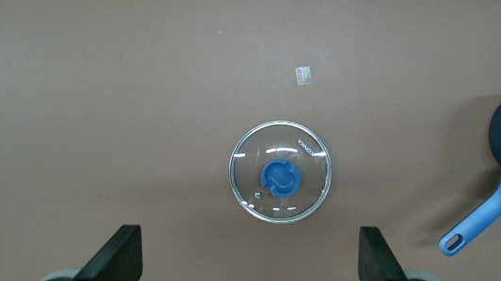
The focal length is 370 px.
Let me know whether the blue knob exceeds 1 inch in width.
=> Yes
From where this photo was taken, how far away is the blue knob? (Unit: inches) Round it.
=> Approximately 23 inches
